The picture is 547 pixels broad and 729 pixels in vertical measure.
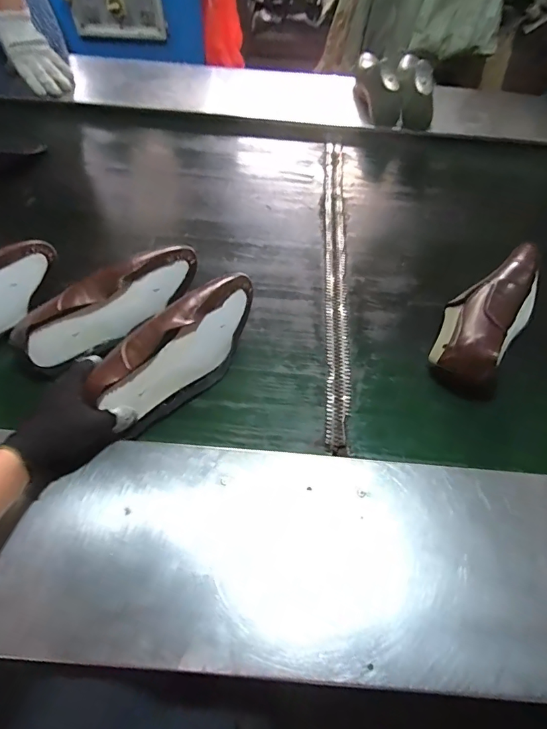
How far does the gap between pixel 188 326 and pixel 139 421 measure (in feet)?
0.443

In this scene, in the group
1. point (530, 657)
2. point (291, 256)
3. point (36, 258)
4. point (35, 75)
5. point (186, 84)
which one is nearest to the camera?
point (530, 657)

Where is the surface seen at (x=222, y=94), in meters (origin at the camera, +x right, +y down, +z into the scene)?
(-0.122, -0.650, 1.055)

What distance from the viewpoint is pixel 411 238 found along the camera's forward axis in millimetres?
806

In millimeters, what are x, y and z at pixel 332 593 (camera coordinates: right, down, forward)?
(61, 234, 449)

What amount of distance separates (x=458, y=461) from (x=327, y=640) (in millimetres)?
266

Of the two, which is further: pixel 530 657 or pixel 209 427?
pixel 209 427

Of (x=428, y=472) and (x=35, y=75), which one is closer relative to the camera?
(x=428, y=472)

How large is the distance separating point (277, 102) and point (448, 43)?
55.0 centimetres

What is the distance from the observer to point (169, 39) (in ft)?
5.940

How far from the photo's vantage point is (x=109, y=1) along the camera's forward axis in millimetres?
1758

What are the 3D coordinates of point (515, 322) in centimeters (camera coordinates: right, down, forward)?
(34.7, -6.0, 62.8)

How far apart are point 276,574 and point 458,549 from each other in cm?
19.8

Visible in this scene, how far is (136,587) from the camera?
437 millimetres

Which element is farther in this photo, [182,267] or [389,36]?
[389,36]

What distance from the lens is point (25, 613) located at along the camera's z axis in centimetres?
41.6

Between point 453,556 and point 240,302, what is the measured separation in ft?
1.330

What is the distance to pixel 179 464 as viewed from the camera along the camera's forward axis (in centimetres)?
51.5

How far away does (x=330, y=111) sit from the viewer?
1.032 metres

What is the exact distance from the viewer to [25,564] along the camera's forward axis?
1.446ft

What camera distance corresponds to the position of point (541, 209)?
2.682ft

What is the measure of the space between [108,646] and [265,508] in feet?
0.634

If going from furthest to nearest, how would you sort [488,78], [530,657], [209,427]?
[488,78] → [209,427] → [530,657]
